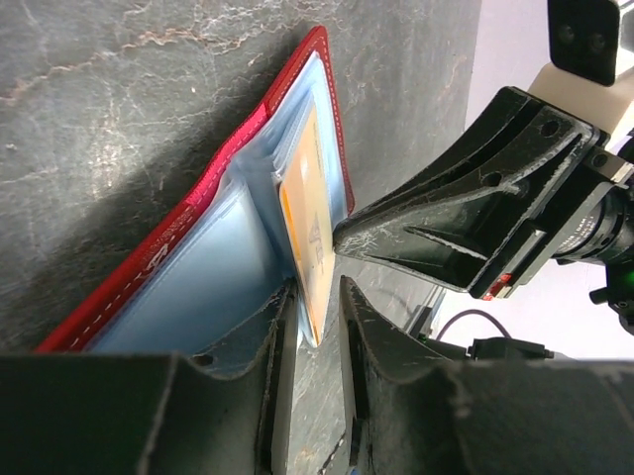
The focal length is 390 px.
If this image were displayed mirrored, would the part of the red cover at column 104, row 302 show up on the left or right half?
right
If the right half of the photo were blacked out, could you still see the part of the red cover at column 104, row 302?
yes
